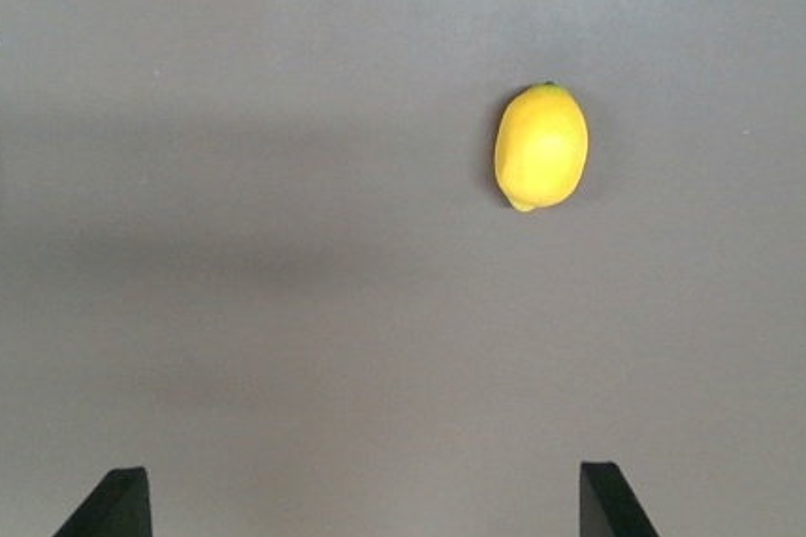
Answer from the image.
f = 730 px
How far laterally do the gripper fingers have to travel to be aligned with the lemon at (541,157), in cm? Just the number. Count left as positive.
-10.1

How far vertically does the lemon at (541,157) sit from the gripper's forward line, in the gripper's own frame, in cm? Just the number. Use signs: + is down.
-5.8

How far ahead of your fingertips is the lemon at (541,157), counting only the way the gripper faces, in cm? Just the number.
33.9

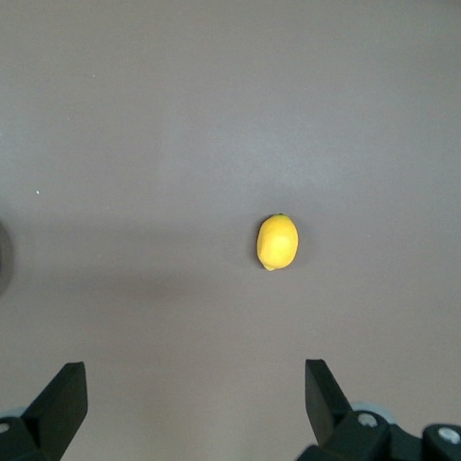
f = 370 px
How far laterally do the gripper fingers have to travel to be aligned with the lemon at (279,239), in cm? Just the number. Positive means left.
-10.5

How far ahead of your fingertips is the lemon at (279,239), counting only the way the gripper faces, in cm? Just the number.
41.2

